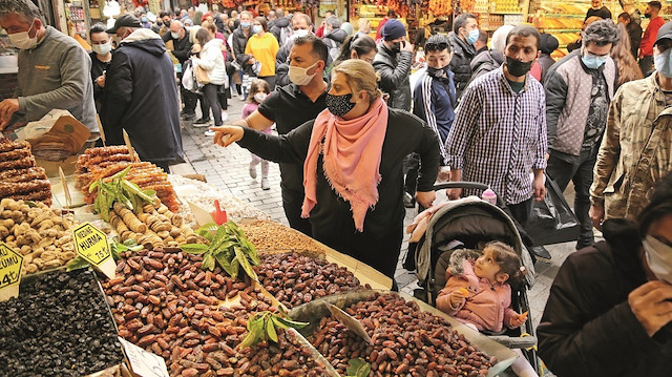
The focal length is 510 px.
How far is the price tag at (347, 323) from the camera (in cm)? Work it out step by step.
Edges: (325, 304), (370, 338)
True size ≈ 25.3 cm
Apparent size = √((370 − 325)² + (338 − 304)²) = 56 px
Depth = focal length × true size ÷ apparent size = 510 × 25.3 ÷ 56 = 230.4 cm
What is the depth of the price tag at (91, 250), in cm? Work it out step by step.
Edges: (72, 233), (116, 266)
True size ≈ 27.9 cm
Apparent size = √((116 − 72)² + (266 − 233)²) = 55 px
Depth = focal length × true size ÷ apparent size = 510 × 27.9 ÷ 55 = 258.7 cm
